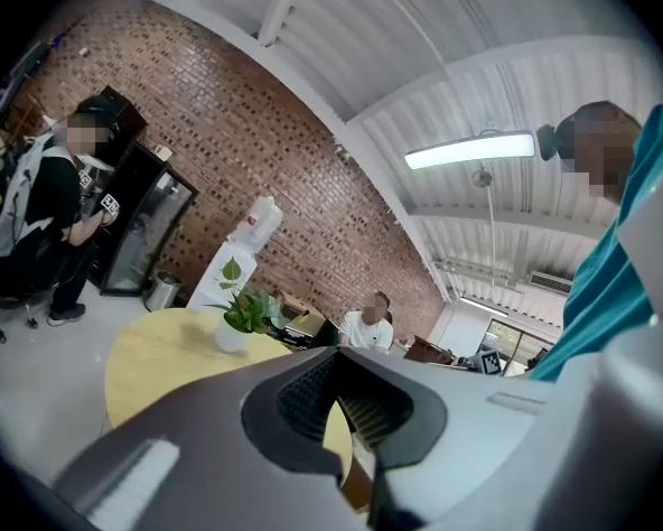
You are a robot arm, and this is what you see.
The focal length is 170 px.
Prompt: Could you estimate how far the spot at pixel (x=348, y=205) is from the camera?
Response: From the viewpoint of this photo, the spot at pixel (x=348, y=205) is 2.44 metres away.

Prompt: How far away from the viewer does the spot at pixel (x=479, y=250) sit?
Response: The spot at pixel (x=479, y=250) lies at roughly 2.85 metres from the camera.

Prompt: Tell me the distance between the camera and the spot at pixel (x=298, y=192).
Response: In camera coordinates, the spot at pixel (x=298, y=192) has a depth of 2.02 metres.

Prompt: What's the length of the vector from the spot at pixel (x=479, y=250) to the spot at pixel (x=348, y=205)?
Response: Going straight from the spot at pixel (x=479, y=250) to the spot at pixel (x=348, y=205) covers 2.93 metres.

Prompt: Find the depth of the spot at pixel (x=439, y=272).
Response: The distance between the camera and the spot at pixel (x=439, y=272) comes out to 4.21 metres.

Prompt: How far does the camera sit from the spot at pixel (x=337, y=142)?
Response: The z-distance from the camera to the spot at pixel (x=337, y=142) is 2.14 metres.

